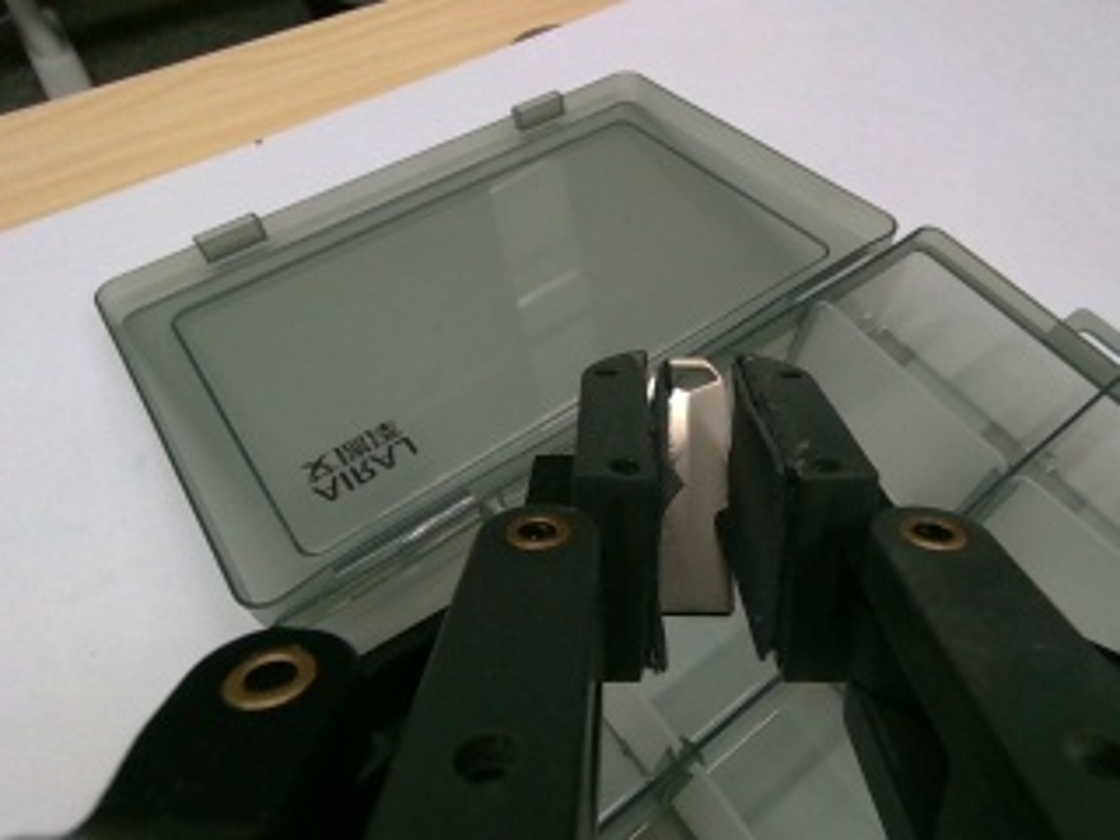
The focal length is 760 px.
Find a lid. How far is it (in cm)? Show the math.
Position in the image: (358, 344)
Edges: (171, 458), (795, 164)
Size in the image = √((795 − 171)² + (458 − 164)²) = 690 px
True size ≈ 20.2 cm
Distance = focal length × true size / size in the image = 760 × 20.2 / 690 = 22.2 cm
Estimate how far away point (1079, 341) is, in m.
0.199
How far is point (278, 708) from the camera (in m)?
0.058
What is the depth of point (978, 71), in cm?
33.3
